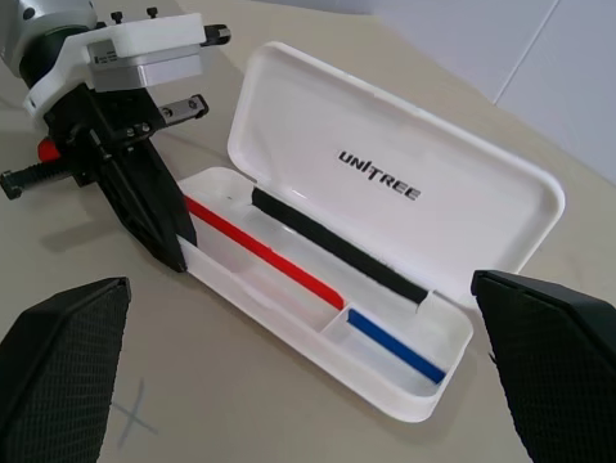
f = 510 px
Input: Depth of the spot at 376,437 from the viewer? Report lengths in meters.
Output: Approx. 0.236 meters.
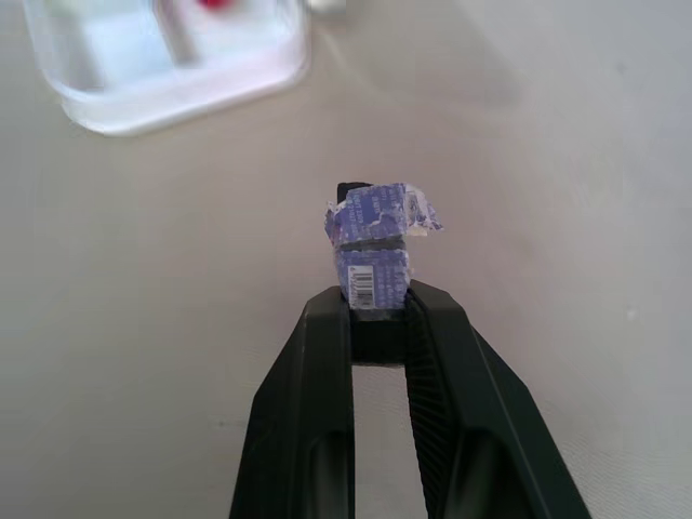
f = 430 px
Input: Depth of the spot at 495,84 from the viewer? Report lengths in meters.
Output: Approx. 0.170 meters.
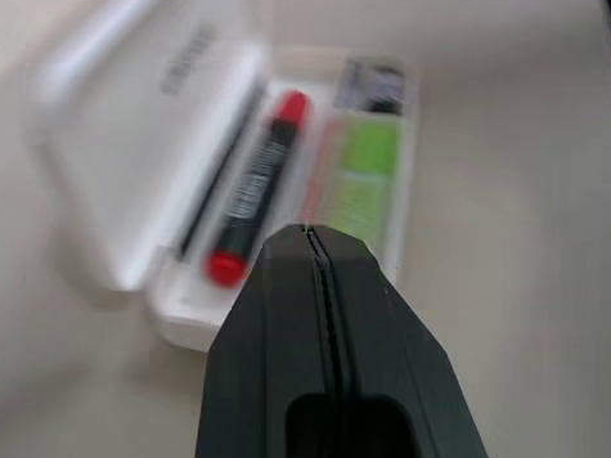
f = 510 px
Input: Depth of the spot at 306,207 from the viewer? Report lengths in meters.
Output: Approx. 0.218 meters.
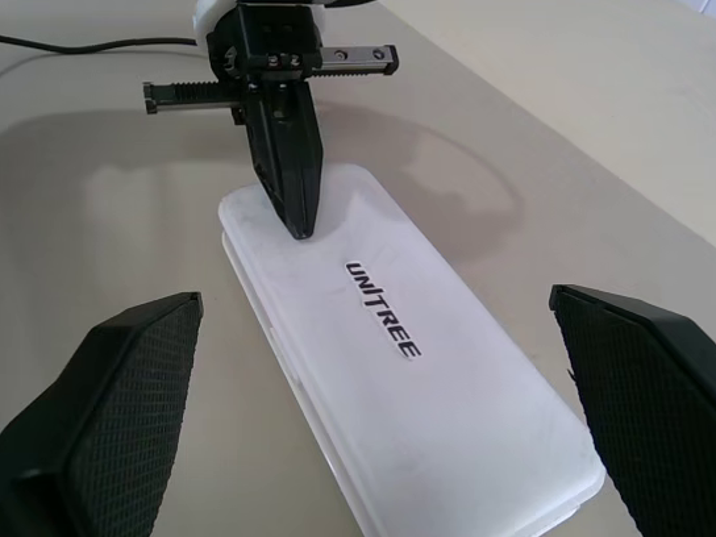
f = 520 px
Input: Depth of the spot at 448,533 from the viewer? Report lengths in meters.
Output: Approx. 0.176 meters.
